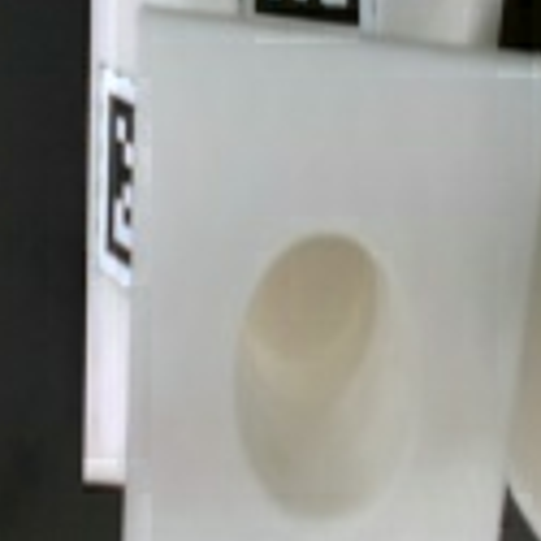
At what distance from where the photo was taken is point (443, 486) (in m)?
0.11

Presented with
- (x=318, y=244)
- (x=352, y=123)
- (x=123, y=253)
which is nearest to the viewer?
(x=352, y=123)

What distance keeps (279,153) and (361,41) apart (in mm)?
14

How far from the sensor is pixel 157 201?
93 millimetres

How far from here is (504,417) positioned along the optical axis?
0.344 feet

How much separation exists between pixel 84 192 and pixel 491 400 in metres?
0.10

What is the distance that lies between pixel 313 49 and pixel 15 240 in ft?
0.31

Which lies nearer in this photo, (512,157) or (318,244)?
(512,157)

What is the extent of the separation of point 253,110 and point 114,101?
55 mm

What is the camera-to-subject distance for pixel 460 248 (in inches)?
3.90

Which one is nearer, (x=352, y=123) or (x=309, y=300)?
(x=352, y=123)

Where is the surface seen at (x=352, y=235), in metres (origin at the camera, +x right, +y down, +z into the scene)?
(0.011, -0.003, 0.096)

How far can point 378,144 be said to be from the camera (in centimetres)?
9.5

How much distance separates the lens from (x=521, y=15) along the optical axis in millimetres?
158

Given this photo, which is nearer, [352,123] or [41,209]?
[352,123]

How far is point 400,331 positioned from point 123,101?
2.50 inches

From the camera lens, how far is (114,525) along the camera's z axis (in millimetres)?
174

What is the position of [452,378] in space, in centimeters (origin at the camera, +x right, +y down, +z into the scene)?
(2.7, 0.9, 10.3)

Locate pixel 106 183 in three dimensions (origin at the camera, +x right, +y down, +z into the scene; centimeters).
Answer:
(-3.5, -1.0, 14.2)

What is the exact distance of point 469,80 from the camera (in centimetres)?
9.5

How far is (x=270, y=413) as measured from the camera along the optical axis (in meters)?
0.11

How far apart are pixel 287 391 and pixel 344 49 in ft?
0.14

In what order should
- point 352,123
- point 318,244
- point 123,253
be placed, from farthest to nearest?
point 123,253 → point 318,244 → point 352,123
